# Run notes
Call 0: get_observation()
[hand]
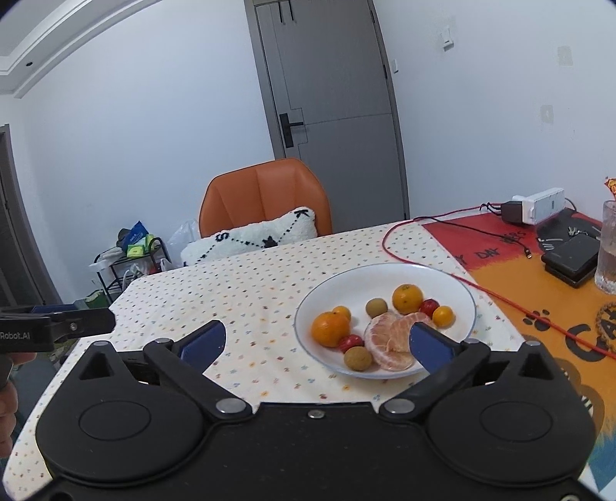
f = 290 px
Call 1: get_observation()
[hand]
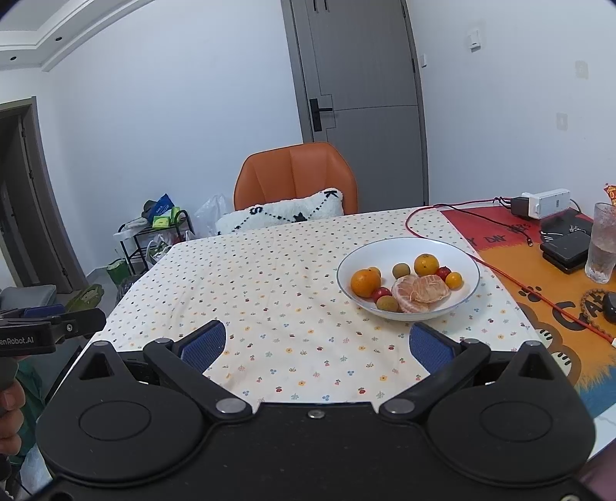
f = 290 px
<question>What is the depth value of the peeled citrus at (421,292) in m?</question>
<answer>0.350 m</answer>
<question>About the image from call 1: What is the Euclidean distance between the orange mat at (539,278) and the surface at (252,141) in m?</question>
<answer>1.950 m</answer>
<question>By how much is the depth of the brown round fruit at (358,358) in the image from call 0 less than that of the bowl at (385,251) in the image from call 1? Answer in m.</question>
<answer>0.211 m</answer>
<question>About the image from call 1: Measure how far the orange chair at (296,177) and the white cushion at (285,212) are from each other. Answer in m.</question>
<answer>0.191 m</answer>
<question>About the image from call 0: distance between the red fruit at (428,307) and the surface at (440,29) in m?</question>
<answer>1.285 m</answer>
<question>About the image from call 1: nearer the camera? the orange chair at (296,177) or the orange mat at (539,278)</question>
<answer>The orange mat</answer>
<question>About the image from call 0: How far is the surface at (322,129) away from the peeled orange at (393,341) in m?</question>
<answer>1.797 m</answer>
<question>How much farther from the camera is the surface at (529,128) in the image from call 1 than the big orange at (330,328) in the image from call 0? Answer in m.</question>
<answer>0.457 m</answer>
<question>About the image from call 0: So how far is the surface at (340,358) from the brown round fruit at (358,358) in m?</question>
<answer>0.031 m</answer>
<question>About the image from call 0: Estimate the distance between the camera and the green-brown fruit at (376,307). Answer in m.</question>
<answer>0.341 m</answer>
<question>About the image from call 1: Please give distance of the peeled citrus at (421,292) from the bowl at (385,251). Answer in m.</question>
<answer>0.139 m</answer>
